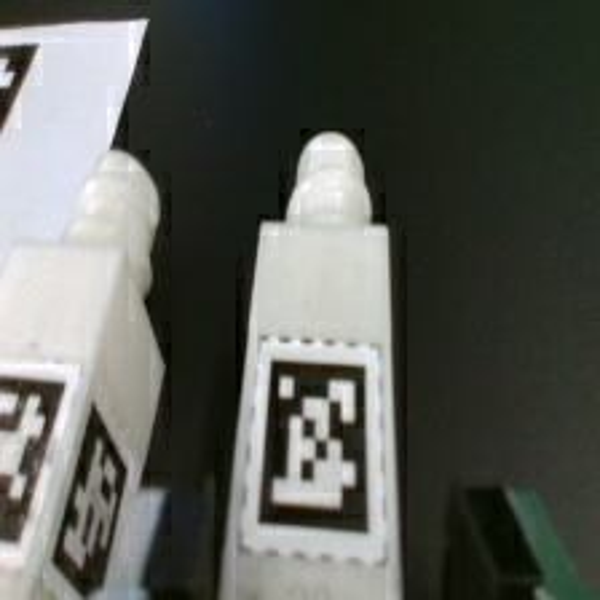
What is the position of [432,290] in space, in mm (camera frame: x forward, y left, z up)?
(130, -40, 1)

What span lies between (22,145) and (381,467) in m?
0.163

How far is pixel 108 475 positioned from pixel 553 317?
122 millimetres

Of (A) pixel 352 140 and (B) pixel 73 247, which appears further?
(A) pixel 352 140

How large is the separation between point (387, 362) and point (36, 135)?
0.157 metres

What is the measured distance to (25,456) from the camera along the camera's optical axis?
0.271ft

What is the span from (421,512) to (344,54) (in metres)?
0.114

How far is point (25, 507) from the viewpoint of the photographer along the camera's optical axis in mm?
79

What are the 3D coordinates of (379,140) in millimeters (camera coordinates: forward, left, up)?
(157, -28, 32)

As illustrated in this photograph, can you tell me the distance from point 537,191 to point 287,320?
100 millimetres

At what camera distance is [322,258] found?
95 mm

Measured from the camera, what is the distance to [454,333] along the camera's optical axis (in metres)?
0.124

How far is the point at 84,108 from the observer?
17.4 cm

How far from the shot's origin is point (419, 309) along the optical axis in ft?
0.420

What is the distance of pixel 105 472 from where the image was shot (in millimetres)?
95

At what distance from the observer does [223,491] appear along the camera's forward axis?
111 millimetres

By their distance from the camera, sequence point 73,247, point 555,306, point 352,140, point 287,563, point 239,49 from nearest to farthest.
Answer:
point 287,563 < point 73,247 < point 555,306 < point 352,140 < point 239,49

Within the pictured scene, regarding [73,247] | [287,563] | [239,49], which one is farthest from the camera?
[239,49]

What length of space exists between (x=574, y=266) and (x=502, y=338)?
30 mm

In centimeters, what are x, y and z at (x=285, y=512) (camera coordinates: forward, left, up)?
(7.4, 0.3, -2.2)

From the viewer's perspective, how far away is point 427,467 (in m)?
0.110

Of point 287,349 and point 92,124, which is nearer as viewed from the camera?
point 287,349

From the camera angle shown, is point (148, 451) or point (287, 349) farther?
point (148, 451)
